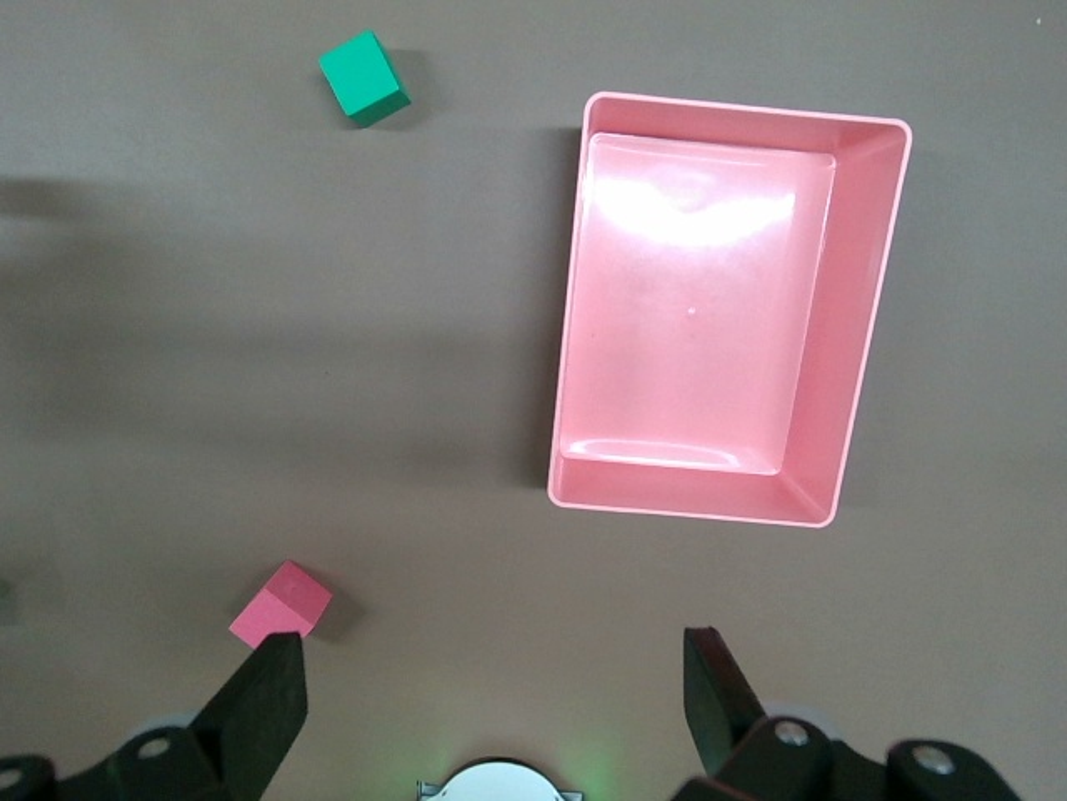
What's the depth of the green cube in this frame? Roughly is fine. Reply in plain English.
=> The distance from the camera to the green cube is 507 millimeters.
Not the length, the width: how wide is the pink bin? Roughly is fine. Reply in plain English.
=> For the pink bin, the width is 256 millimeters.
What distance is the pink bin from the camera at? Roughly is fine. Reply in plain English.
=> The pink bin is at a depth of 578 millimeters.
Quick check: the green cube wider than 30 millimeters? Yes or no?
=> Yes
